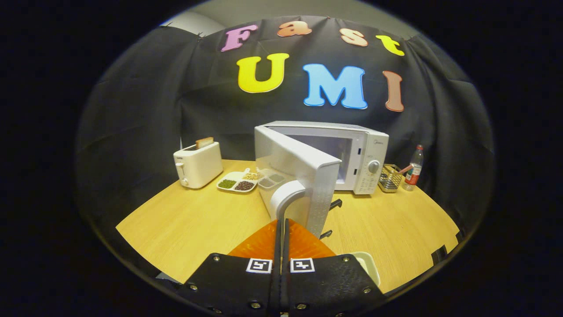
Prompt: Tell me how far into the scene the spot at <400, 180> sits, measured from the camera. Use cm. Round it.
Response: 43 centimeters

Prompt: I'd like the distance from the camera to the spot at <397, 142>. Use cm. Round it.
Response: 64 centimeters

Prompt: The spot at <227, 123>: less than 200 centimeters from camera? (Y/N)
Response: Y

Prompt: How far is the spot at <400, 180> to the spot at <397, 142>, in cm? Round it.
Response: 36 centimeters

Prompt: Camera distance of the spot at <193, 138>, in cm? Round it.
Response: 80 centimeters

Prompt: Find the depth of the spot at <253, 176>. Use cm. Round it.
Response: 58 centimeters

